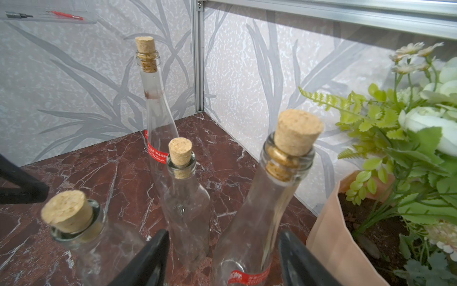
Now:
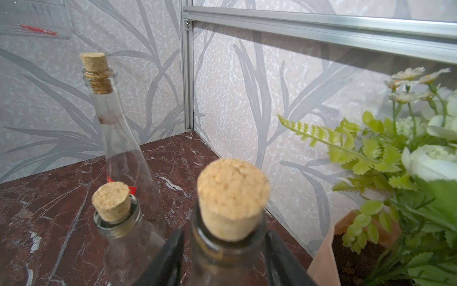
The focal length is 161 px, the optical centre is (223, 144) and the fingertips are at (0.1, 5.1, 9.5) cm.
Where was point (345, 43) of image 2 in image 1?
[357, 22]
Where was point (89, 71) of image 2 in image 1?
[142, 53]
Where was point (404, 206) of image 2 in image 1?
[396, 151]
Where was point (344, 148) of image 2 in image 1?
[352, 112]
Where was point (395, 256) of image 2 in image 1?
[388, 200]
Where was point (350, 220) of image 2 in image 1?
[353, 179]
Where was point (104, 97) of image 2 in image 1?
[152, 75]
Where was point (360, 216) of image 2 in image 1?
[362, 173]
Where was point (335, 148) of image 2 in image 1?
[345, 112]
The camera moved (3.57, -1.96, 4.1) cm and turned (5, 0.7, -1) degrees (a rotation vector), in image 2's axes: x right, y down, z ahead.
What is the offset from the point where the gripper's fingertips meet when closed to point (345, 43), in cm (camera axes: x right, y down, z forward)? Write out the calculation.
Match in image 1: (357, 22)
Lens distortion: small
Corrected for the turn = (357, 22) rotated by (-5, -0.7, 1) degrees = (348, 46)
Shift in x = 348 - 345 = 3 px, too small to triangulate
Depth by eye ≈ 21.1 cm
Right of the camera ≈ 16.1 cm
Down from the camera ≈ -12.3 cm
Offset = (right, down, depth) - fingertips = (16.1, -12.3, 21.1) - (0.1, 5.1, 9.5) = (16.0, -17.4, 11.6) cm
Would closing now pinch that exact spot? no
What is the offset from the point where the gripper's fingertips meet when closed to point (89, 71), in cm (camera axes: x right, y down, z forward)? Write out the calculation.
Match in image 1: (142, 53)
Lens distortion: small
Corrected for the turn = (142, 53) rotated by (-5, -0.7, 1) degrees = (145, 69)
Shift in x = 145 - 89 = 56 px
Pixels from centre = 145 - 223 = -78 px
Depth = (focal length · move right - pixels from centre · move ahead) / shift = (161 · 3.57 - (-78) · 4.1) / 56 = (574.77 - (-319.8)) / 56 = 894.57 / 56 = 16.0 cm
Right of the camera ≈ -13.4 cm
Down from the camera ≈ -6.7 cm
Offset = (right, down, depth) - fingertips = (-13.4, -6.7, 16.0) - (0.1, 5.1, 9.5) = (-13.5, -11.8, 6.5) cm
Would closing now pinch that exact spot? no
